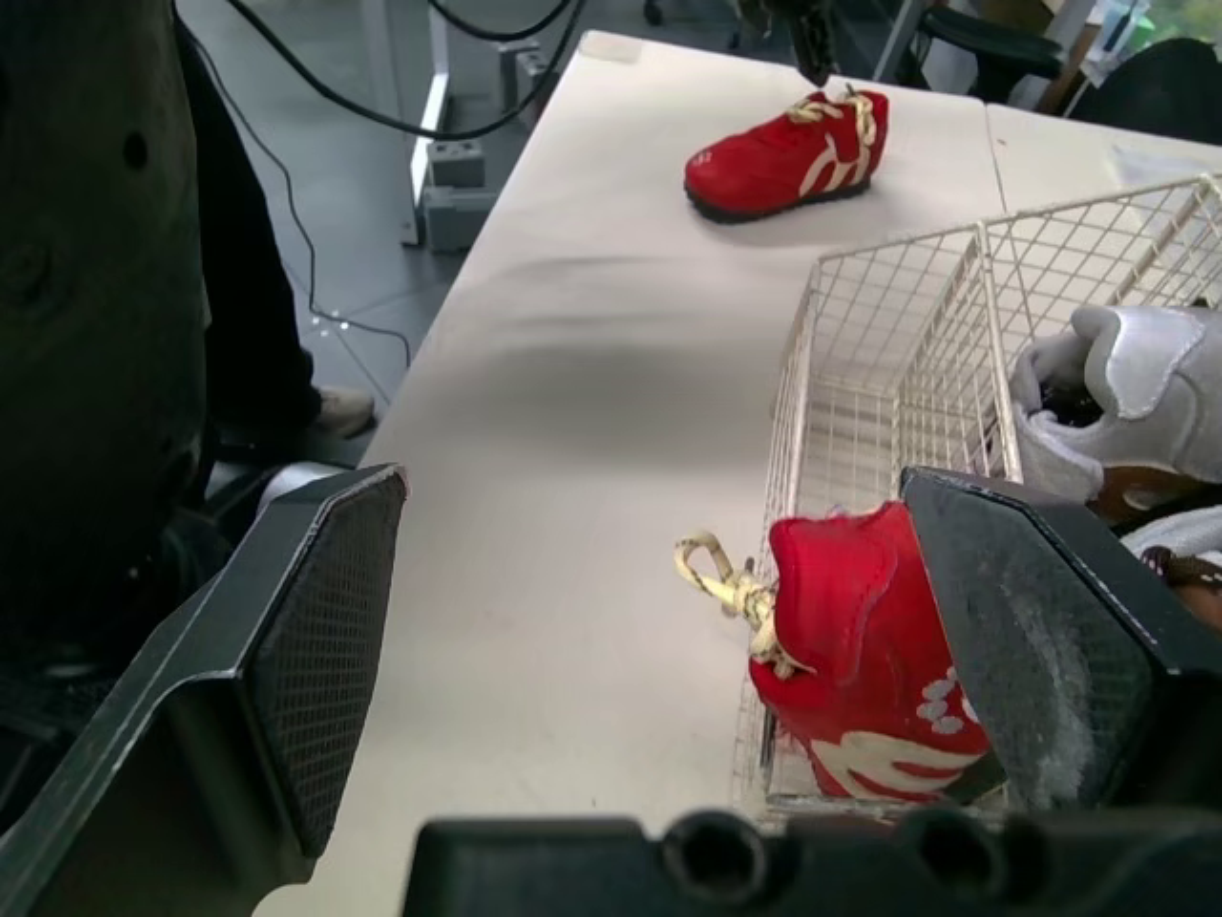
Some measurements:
1. I need the width of the small red shoe seen at (816, 153). Answer in centimetres. Digits only.
6.3
2. Report the longest visible dimension of the small red shoe seen at (816, 153). Answer in centimetres. Digits only.
15.3
3. Length of the straight line joining the white shoe seen at (1117, 396) and the small red shoe seen at (816, 153) (centimetres)? Digits only.
36.4
